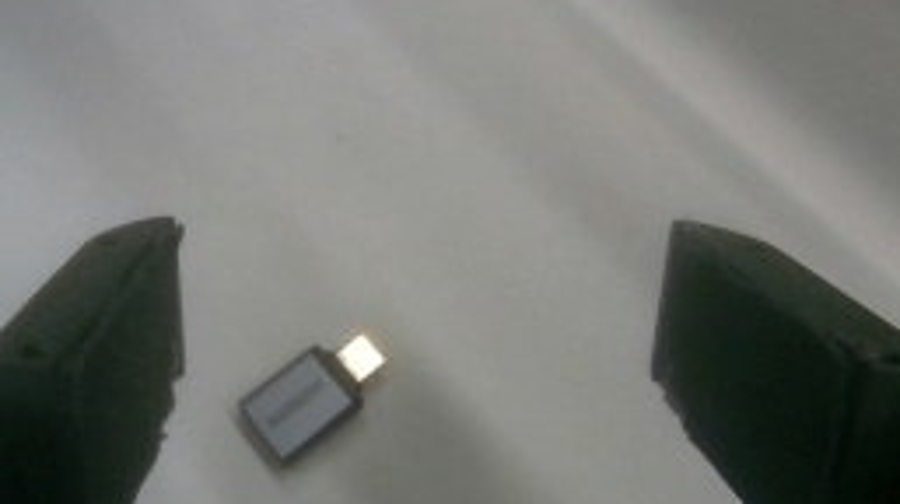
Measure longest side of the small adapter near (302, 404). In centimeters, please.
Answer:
Roughly 2.8cm at its longest.
